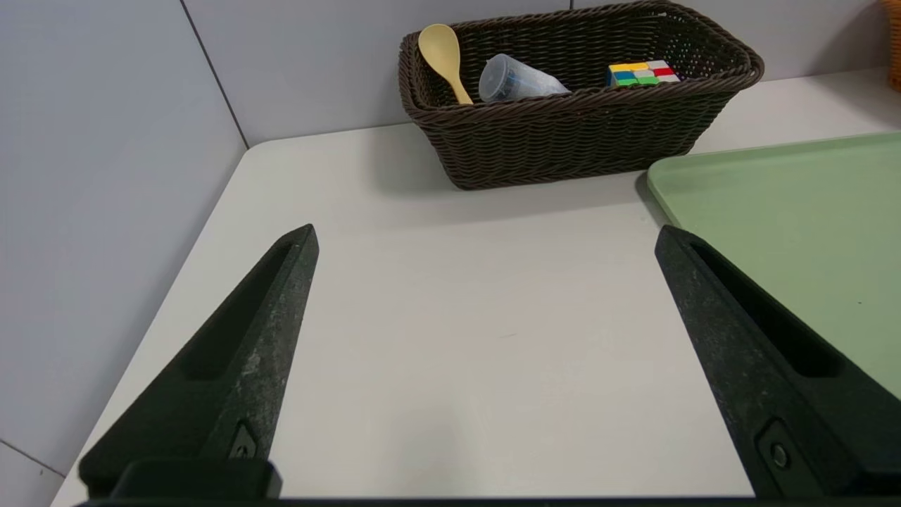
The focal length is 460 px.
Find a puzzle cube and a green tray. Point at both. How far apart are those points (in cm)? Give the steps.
Puzzle cube: pixel (645, 72), depth ≈ 43.7 cm
Green tray: pixel (792, 205), depth ≈ 37.2 cm
Difference across the image ≈ 16.4 cm
Depth difference = 43.7 − 37.2 = 6.5 cm
Straight-line distance = √(difference across the image² + depth difference²) = √(16.4² + 6.5²) = 17.6 cm
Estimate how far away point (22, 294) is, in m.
0.272
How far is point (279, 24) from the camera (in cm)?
47.9
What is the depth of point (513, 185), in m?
0.440
